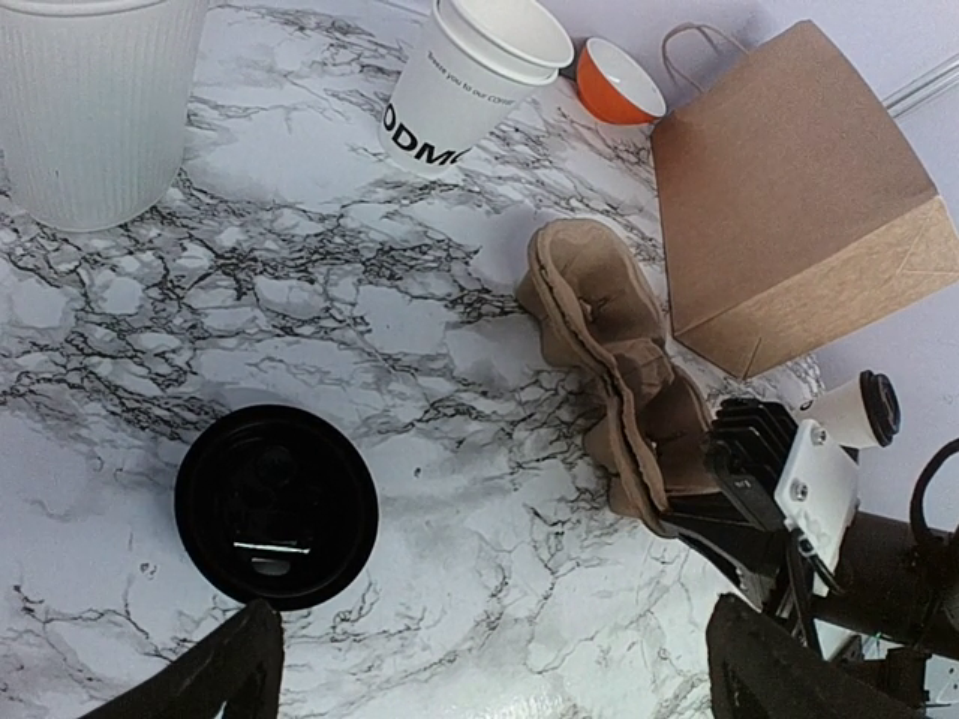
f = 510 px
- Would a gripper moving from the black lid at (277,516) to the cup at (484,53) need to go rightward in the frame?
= yes
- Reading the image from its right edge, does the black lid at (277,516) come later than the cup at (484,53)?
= yes
